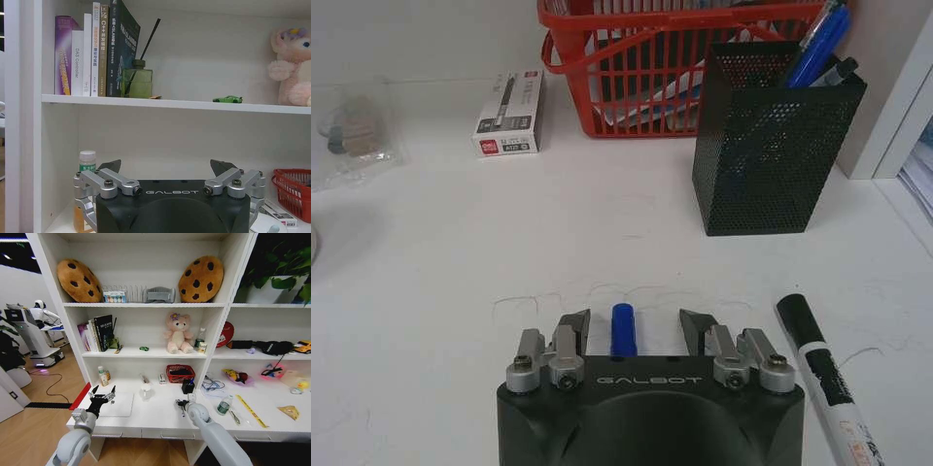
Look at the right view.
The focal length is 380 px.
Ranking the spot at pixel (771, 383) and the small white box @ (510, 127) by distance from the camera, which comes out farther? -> the small white box @ (510, 127)
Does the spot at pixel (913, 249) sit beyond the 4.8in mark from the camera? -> yep
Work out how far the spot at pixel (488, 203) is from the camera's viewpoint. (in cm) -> about 31.4cm
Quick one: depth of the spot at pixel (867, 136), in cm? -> about 28.7cm
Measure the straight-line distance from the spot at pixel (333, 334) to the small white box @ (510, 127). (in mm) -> about 217mm
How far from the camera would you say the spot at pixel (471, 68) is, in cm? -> about 48.2cm
